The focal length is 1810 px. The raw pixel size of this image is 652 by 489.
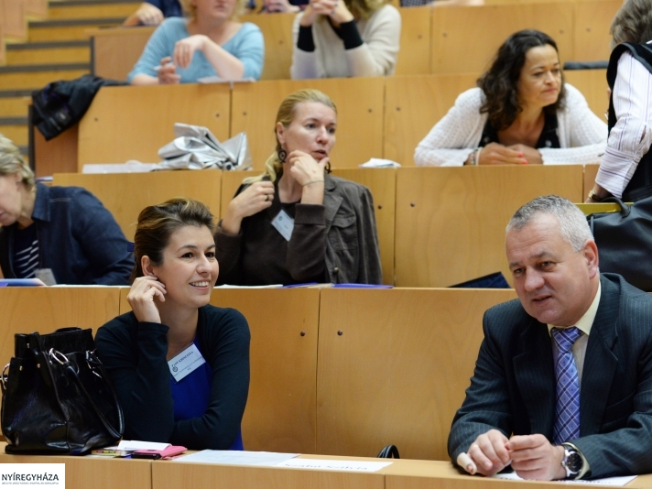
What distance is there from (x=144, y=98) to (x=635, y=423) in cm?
514

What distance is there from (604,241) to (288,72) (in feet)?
17.4

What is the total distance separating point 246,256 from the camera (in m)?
6.12

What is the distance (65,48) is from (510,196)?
6.30 m

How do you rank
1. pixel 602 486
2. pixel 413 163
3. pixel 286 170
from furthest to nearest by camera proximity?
pixel 413 163 → pixel 286 170 → pixel 602 486

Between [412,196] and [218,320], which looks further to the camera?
[412,196]

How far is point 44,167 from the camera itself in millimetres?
9011

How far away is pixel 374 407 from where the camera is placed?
5023 mm

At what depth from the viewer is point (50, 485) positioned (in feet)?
12.0

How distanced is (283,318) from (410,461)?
1.61 meters

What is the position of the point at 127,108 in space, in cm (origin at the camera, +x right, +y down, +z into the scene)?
(-92, -63, 839)

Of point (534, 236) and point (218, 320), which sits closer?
point (534, 236)

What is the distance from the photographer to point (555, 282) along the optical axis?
3.70 m

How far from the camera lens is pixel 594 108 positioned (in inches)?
304

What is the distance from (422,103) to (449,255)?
60.9 inches

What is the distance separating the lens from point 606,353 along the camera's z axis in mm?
3687

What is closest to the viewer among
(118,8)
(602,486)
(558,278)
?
(602,486)

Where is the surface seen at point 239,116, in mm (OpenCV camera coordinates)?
(-389, -574, 8120)

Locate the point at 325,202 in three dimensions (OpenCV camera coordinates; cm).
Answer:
(0, -14, 598)

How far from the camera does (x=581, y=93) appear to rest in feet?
23.7

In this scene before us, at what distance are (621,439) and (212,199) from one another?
3778 millimetres

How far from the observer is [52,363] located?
12.5 ft
